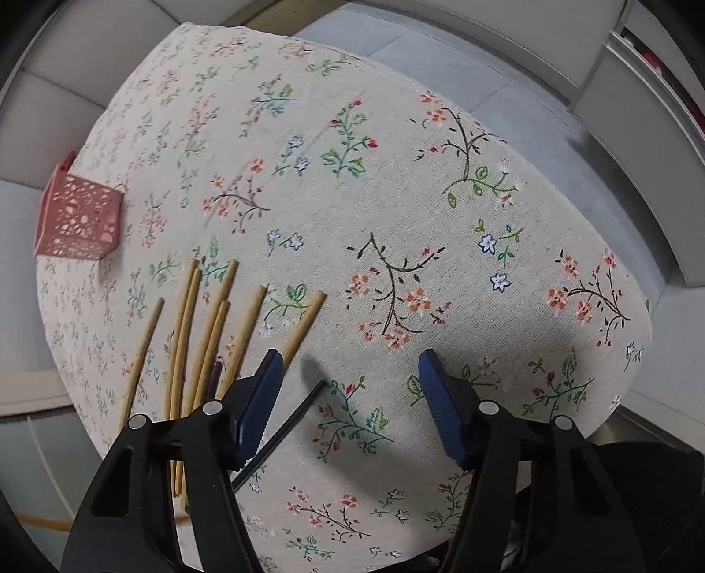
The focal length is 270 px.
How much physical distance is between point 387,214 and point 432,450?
123mm

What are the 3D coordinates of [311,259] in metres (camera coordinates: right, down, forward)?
(-0.022, -0.015, 0.142)

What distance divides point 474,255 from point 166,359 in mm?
226

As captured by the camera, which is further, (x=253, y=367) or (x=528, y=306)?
(x=253, y=367)

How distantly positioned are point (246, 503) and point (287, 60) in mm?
352

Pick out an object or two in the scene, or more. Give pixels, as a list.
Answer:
- pink holder (77, 216)

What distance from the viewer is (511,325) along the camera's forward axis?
11.2cm

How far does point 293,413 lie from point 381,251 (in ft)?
0.334

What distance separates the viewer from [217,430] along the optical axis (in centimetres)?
6.7

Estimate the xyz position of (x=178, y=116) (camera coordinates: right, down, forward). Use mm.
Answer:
(-179, -176, 193)

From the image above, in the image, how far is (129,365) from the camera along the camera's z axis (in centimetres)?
19.4

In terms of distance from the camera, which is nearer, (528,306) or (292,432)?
(528,306)

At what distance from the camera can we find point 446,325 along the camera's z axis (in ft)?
0.398

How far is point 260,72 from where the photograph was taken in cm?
16.4

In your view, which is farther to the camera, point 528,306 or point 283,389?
point 283,389

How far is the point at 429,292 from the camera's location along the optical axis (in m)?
0.124

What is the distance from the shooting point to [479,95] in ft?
1.382

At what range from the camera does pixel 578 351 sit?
0.099 m
